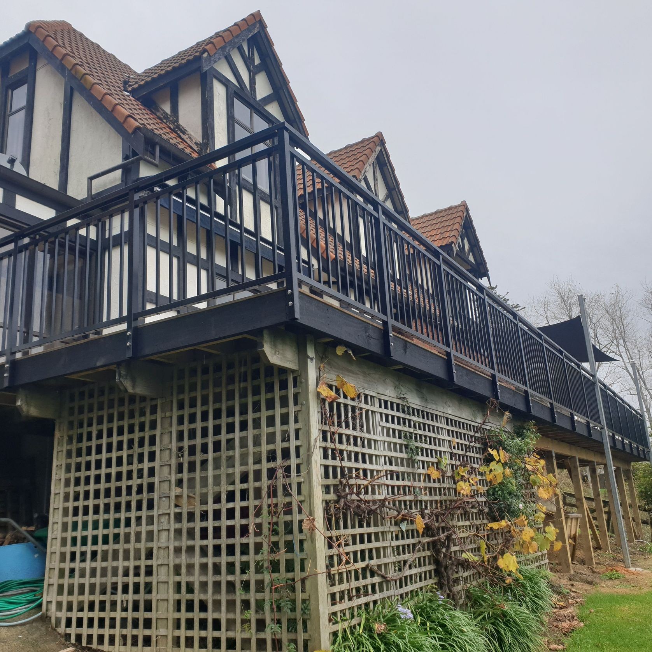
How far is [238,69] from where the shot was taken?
11188 mm

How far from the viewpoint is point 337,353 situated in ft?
17.3

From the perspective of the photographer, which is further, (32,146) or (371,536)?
(32,146)

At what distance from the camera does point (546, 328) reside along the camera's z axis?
52.5ft

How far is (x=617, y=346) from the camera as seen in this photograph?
3300cm

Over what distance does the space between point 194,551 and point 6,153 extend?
823cm

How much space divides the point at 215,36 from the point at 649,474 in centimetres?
1858

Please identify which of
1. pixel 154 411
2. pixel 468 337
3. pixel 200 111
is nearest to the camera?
pixel 154 411

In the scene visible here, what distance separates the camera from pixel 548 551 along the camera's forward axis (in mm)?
12352

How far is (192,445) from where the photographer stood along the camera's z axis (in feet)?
18.6

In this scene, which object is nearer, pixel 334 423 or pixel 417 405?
pixel 334 423

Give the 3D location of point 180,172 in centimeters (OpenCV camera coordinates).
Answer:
(-120, -127, 547)

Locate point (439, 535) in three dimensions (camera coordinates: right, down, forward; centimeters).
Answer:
(111, 205, 647)

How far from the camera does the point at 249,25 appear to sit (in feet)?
37.2

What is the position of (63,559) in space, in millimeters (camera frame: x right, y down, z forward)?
(-2387, 2122, 6016)

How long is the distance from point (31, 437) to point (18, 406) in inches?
91.4

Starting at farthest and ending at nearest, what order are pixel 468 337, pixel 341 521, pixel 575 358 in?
pixel 575 358
pixel 468 337
pixel 341 521

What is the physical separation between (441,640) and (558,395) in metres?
6.56

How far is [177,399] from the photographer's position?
568 cm

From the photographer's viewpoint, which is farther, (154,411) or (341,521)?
(154,411)

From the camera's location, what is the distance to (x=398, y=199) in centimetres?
1520

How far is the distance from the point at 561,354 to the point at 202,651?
8.82 metres

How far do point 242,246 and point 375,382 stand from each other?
1975 mm
